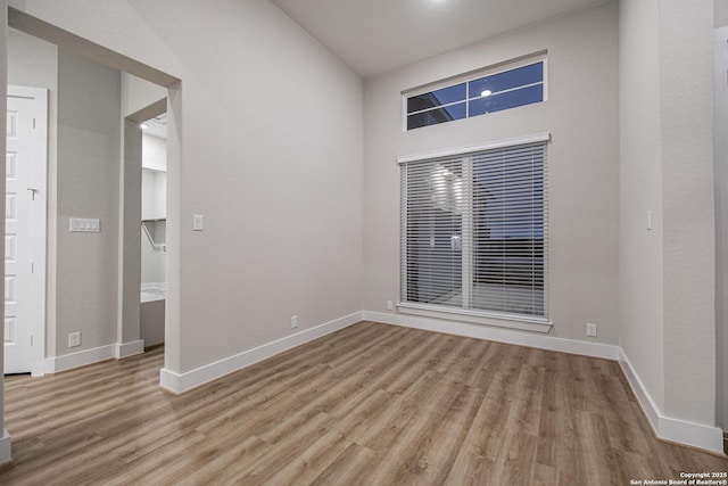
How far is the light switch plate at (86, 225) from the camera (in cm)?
289.2
